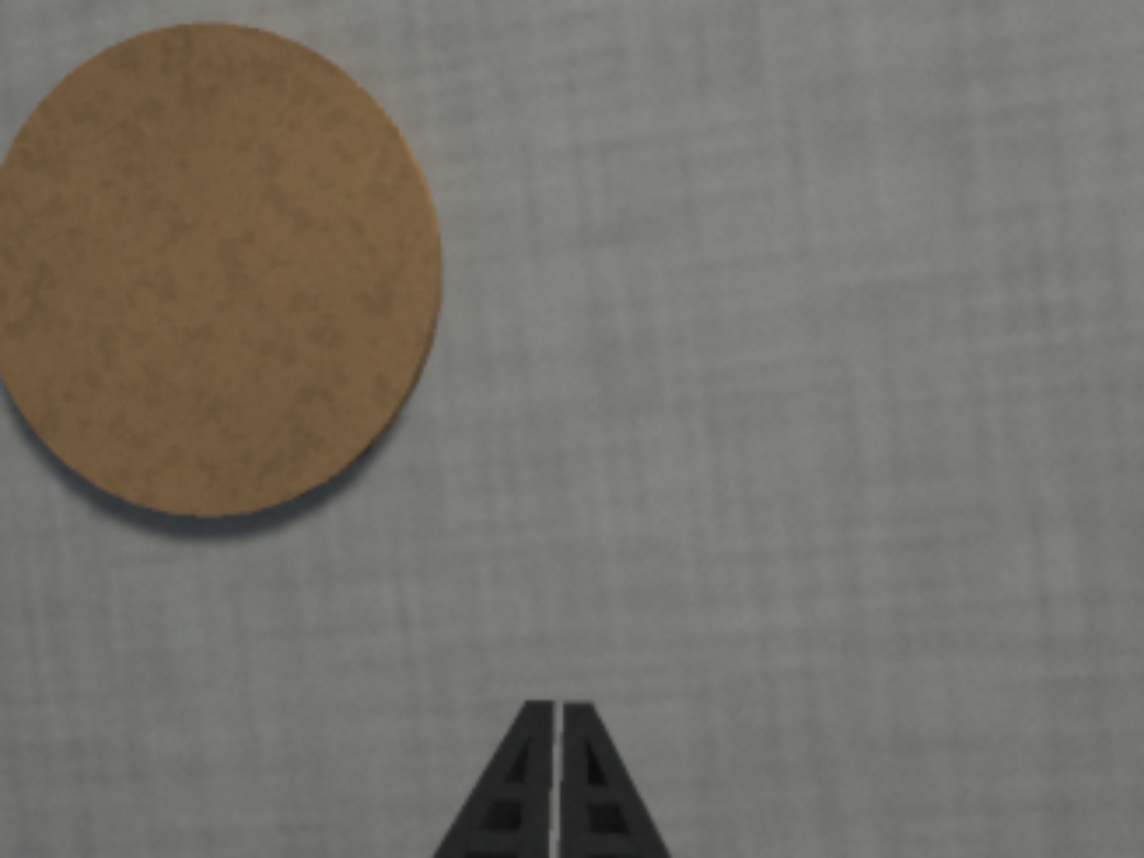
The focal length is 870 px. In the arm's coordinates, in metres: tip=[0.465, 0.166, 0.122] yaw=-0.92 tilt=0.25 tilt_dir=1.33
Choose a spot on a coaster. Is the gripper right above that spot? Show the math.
Coaster: pixel (211, 271)
Going straight down, the gripper lands at: (593, 649)
Offset right in the picture ≈ -0.070 m
Offset up in the picture ≈ 0.062 m
Picture right, in the arm's axes = (cos(yaw), sin(yaw)) = (cos(-0.92), sin(-0.92)) = (0.606, -0.796)
Picture up, in the arm's axes = (-sin(yaw), cos(yaw)) = (0.796, 0.606)
Move = offset right * picture right + offset up * picture up = -0.070 * (0.606, -0.796) + 0.062 * (0.796, 0.606) = (0.007, 0.093) m
Target = tip + move = (0.465, 0.166) + (0.007, 0.093) = (0.472, 0.259) m
Distance to move = sqrt(0.007^2 + 0.093^2) = 0.093 m
Lined up (within 0.02 m)? 0.093 >= 0.02, so no
